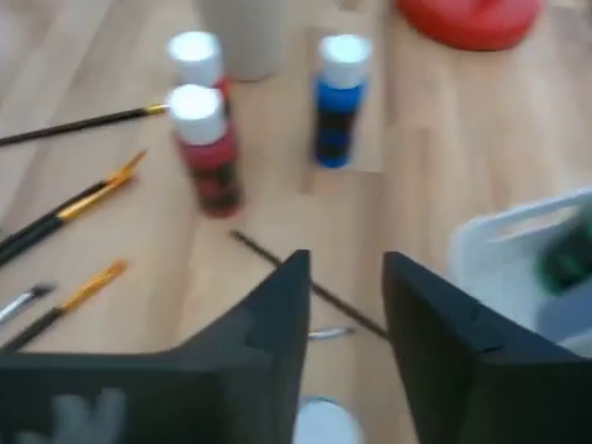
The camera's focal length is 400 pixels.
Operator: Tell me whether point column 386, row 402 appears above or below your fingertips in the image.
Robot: Below.
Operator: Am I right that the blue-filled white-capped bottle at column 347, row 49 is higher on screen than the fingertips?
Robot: Yes.
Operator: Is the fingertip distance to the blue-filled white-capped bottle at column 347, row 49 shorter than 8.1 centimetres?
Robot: No.
